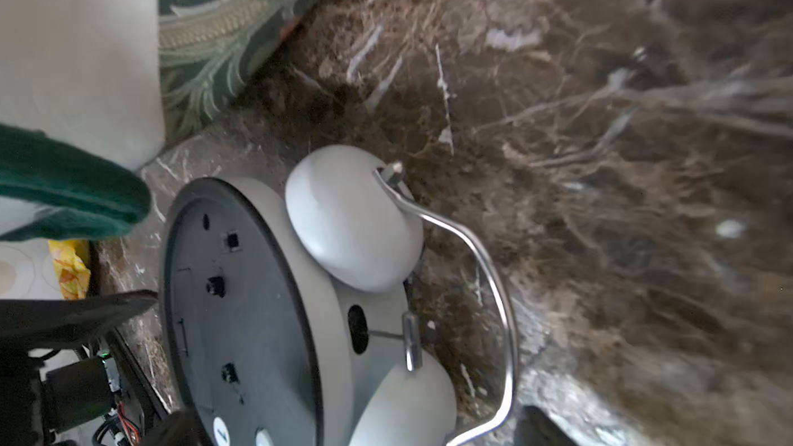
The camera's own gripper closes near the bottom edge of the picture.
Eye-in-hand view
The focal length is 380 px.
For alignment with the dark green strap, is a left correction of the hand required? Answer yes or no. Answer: yes
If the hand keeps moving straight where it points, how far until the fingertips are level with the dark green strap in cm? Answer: 4.4
